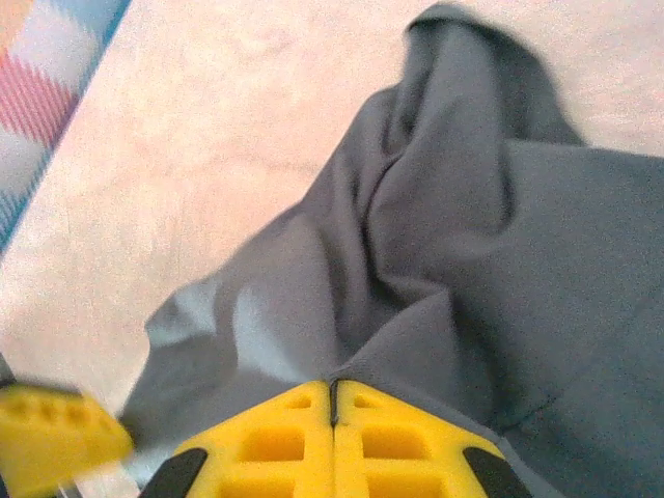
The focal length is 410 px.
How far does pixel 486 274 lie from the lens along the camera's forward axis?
0.192 metres

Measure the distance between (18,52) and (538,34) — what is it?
0.609 metres

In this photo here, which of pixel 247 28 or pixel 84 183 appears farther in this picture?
pixel 84 183

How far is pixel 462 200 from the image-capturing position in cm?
21.8

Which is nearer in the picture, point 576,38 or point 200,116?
point 576,38

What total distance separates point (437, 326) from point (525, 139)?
0.401ft

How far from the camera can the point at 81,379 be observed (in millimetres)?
408

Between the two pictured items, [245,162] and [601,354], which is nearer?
[601,354]

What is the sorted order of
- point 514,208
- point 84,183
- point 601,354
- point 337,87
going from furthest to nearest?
point 84,183 > point 337,87 > point 514,208 > point 601,354

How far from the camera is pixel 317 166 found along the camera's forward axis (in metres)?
0.323

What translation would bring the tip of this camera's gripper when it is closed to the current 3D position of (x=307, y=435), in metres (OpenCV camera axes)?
(-0.005, -0.004, -0.025)

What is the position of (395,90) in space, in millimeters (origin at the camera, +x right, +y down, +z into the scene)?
(42, -108, 276)

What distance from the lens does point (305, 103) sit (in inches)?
13.56

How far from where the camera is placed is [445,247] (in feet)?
0.707

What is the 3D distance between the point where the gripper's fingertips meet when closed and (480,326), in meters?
0.121

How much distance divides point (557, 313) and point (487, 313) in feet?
0.097

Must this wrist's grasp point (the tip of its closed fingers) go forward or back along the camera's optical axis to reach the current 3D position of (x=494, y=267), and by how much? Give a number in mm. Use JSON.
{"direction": "forward", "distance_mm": 96}

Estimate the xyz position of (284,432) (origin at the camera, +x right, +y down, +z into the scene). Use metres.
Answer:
(-0.009, 0.032, 0.071)

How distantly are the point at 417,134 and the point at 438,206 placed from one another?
4.6 cm

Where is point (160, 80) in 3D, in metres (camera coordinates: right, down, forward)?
(-0.198, -0.192, 0.460)

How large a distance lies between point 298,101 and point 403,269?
195 mm

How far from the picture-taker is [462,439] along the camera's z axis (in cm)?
6.6

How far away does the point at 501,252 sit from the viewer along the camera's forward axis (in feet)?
0.622

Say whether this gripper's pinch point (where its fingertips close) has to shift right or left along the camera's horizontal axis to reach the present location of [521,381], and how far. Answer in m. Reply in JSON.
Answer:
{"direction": "right", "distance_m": 0.082}

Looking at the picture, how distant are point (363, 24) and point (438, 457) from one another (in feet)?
1.141

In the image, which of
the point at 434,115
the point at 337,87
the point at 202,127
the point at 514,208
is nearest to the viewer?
the point at 514,208

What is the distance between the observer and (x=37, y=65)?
1.767 feet
